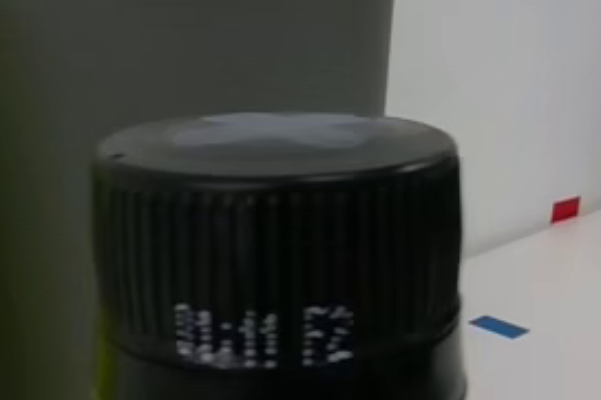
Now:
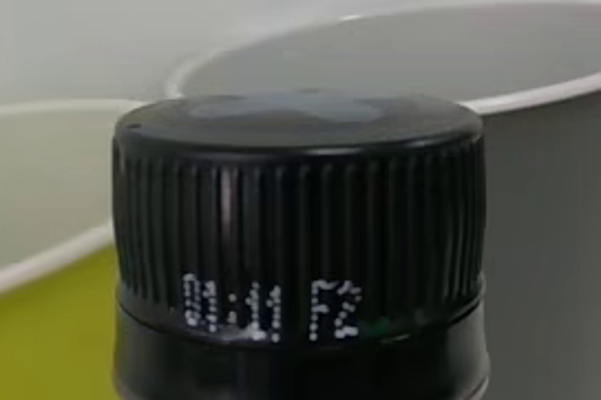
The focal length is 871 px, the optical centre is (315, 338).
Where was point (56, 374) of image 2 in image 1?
out of view
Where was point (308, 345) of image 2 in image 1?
moved
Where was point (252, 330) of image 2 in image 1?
moved
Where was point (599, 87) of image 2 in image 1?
out of view
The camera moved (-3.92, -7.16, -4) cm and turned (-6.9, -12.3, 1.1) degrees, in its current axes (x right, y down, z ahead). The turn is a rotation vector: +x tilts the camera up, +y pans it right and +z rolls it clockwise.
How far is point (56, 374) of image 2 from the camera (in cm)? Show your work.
Match in image 1: out of view, so can't triangulate
Depth by eye ≈ 22.1 cm
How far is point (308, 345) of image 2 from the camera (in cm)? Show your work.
Match in image 1: it moved, so can't triangulate
Depth by eye ≈ 7.8 cm
